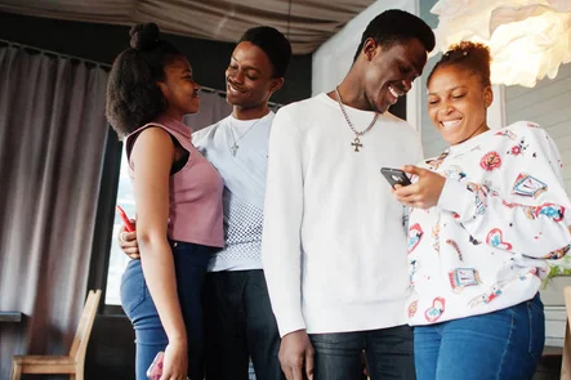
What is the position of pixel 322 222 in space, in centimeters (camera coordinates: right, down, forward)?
(7, 6, 105)

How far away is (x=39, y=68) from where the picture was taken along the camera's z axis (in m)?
4.63

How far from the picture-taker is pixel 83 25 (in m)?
4.95

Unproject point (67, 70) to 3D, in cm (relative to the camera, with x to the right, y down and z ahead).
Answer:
(-175, -97, 473)

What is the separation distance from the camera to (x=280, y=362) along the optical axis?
3.32 feet

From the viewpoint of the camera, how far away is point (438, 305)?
93 centimetres

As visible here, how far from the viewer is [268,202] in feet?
3.49

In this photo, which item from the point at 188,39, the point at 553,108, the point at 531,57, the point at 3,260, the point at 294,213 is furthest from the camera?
the point at 188,39

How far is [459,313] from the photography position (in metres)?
0.90

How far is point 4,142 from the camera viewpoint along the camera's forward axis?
14.5ft

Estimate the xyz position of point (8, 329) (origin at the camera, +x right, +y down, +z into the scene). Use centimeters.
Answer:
(-199, 100, 421)

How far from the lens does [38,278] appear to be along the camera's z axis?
171 inches

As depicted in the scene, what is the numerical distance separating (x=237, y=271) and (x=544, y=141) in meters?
0.62

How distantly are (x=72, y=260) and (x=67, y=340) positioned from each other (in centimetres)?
60

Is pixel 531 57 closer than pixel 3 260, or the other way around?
pixel 531 57

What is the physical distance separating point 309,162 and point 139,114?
0.38 meters

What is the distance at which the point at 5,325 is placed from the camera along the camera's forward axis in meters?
4.22

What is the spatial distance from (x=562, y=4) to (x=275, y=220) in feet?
6.13

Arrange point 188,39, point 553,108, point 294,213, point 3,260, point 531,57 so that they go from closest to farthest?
1. point 294,213
2. point 531,57
3. point 553,108
4. point 3,260
5. point 188,39

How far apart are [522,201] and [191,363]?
63 cm

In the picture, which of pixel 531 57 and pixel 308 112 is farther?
pixel 531 57

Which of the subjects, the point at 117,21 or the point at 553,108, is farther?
the point at 117,21

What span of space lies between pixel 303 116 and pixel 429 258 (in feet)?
1.18
